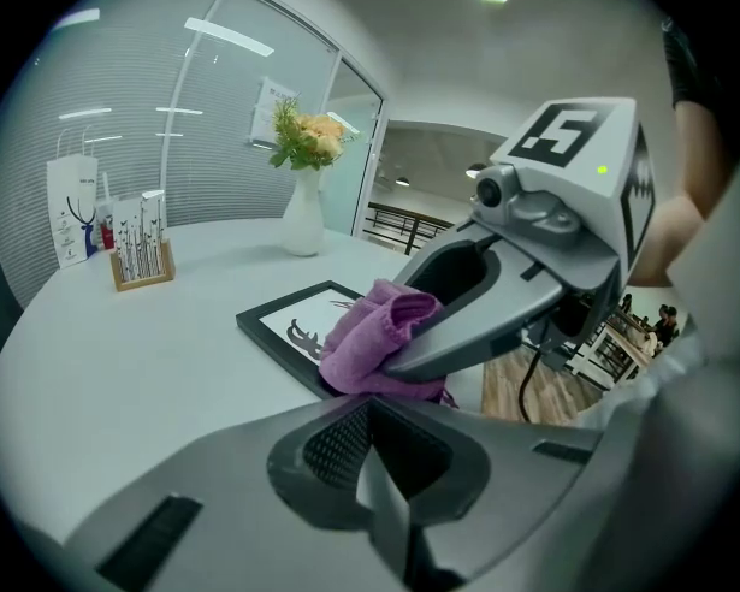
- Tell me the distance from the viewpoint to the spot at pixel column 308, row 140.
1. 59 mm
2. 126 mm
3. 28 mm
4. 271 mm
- 4. 271 mm
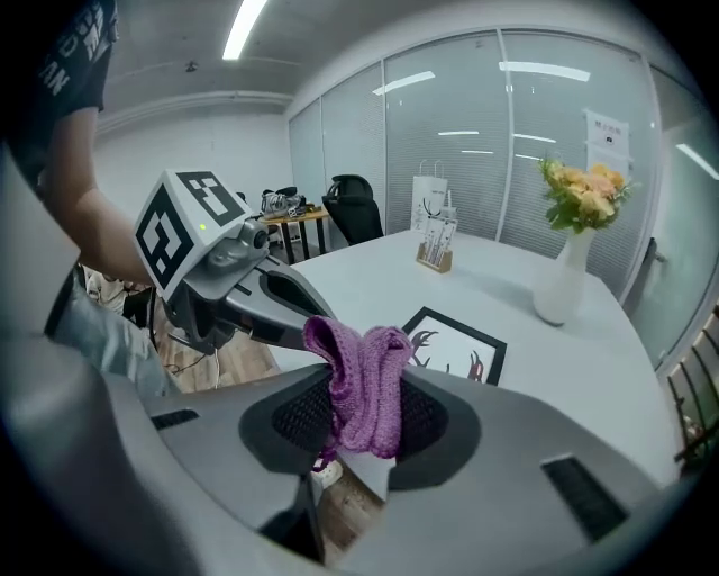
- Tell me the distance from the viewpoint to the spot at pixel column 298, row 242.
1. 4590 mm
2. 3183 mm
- 2. 3183 mm
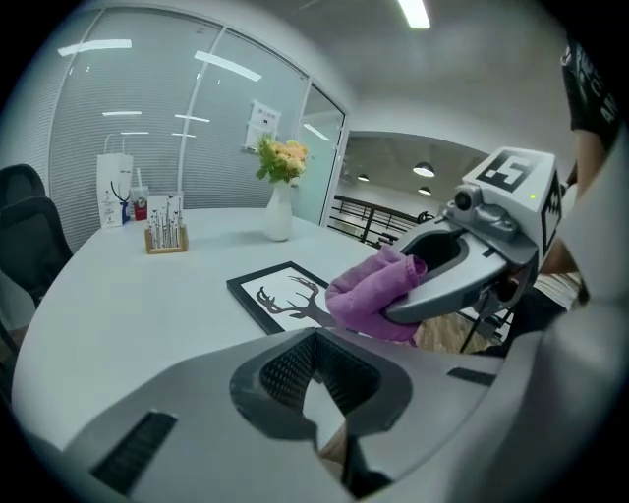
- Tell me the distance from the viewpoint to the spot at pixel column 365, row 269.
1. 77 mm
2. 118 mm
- 2. 118 mm
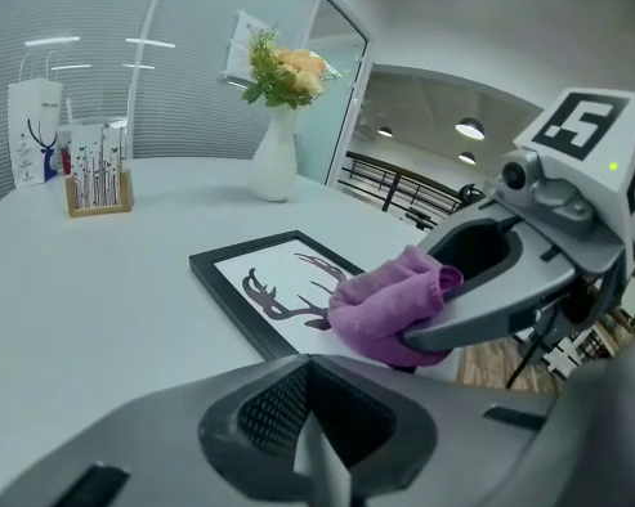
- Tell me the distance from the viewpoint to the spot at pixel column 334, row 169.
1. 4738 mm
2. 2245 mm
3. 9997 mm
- 2. 2245 mm
